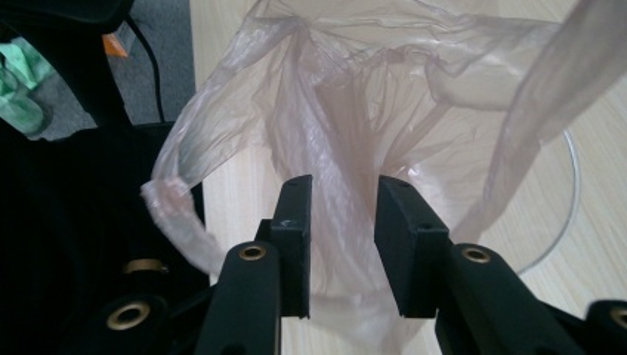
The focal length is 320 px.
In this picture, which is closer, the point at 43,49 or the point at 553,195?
the point at 553,195

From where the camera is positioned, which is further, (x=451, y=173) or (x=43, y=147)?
(x=43, y=147)

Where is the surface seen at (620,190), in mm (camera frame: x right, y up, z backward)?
(348, -14, -362)

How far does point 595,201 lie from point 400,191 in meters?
0.385

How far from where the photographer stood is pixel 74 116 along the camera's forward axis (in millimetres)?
1069

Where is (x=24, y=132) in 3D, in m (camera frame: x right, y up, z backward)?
(-0.925, 0.144, -1.023)

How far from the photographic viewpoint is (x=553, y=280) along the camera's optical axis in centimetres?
32.1

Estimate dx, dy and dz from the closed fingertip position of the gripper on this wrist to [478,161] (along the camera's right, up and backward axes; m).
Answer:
(0.172, 0.023, -0.237)

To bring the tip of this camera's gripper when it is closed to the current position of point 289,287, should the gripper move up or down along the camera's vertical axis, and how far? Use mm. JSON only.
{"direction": "down", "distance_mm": 21}

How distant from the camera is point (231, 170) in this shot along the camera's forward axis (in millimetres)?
342

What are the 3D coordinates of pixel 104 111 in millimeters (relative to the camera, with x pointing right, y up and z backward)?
(-357, 112, -545)

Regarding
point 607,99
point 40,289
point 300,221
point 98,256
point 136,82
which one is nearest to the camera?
point 300,221

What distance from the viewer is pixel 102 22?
0.348 metres

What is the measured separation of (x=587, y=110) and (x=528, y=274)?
235 mm

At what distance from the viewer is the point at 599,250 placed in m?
0.335

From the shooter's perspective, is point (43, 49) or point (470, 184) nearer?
point (470, 184)

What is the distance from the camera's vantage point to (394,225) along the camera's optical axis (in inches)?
3.56

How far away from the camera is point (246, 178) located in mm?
340

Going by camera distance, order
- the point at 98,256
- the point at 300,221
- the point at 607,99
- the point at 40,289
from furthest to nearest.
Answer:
the point at 607,99, the point at 98,256, the point at 40,289, the point at 300,221

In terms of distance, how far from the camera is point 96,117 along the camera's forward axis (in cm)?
56.1

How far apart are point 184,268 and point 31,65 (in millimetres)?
1150

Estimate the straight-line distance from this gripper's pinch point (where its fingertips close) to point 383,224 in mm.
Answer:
18

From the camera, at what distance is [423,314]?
0.080m

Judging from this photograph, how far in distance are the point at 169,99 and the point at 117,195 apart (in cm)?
82.8

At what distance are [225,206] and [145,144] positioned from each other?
22.0cm

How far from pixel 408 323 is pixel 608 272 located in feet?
0.723

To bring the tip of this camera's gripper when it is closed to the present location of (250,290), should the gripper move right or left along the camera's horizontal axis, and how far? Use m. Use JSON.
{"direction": "left", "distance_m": 0.020}
